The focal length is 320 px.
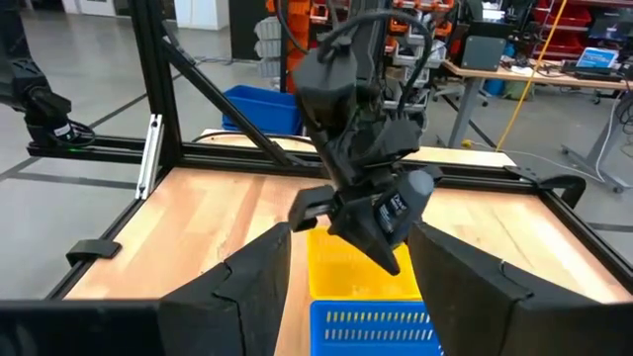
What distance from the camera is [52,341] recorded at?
0.118 feet

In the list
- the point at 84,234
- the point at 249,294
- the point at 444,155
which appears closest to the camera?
the point at 249,294

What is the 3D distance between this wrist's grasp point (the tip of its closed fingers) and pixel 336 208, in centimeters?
19.5

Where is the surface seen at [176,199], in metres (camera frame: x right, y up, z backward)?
(-0.236, -0.033, -0.532)

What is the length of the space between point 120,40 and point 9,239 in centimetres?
448.3

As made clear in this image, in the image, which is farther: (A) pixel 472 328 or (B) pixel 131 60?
(B) pixel 131 60

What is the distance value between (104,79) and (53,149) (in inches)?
136.96

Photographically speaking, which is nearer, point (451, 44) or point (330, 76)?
point (330, 76)

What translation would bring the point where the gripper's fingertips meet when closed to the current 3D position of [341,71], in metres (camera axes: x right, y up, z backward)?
(0.012, 0.118, -0.185)

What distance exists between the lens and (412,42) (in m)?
1.94

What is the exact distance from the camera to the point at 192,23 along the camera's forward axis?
5.16 meters

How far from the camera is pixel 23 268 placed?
53.86 inches

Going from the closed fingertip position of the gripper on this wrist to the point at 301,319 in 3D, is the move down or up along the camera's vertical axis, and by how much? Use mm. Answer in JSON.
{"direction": "down", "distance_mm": 141}

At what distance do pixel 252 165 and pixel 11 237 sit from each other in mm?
1643

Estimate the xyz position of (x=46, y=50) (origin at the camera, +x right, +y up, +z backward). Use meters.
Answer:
(-3.579, 1.699, -4.184)

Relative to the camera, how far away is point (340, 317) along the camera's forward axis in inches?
12.66

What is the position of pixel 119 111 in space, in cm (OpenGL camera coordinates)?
(-173.6, 59.6, -277.3)

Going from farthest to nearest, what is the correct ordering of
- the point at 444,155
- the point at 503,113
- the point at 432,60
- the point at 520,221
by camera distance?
the point at 503,113 → the point at 432,60 → the point at 444,155 → the point at 520,221

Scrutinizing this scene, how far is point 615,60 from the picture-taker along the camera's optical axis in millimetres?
2084

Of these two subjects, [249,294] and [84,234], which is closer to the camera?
[249,294]

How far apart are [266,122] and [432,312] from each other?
7.167 ft

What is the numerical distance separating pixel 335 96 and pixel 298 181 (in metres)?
0.33

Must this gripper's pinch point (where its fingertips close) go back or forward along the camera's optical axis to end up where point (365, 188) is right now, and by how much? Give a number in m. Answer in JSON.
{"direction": "forward", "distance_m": 0.215}

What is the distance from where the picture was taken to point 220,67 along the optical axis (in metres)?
3.97

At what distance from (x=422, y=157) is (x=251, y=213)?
0.40 metres

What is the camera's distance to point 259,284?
0.07 metres

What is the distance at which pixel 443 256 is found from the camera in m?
0.08
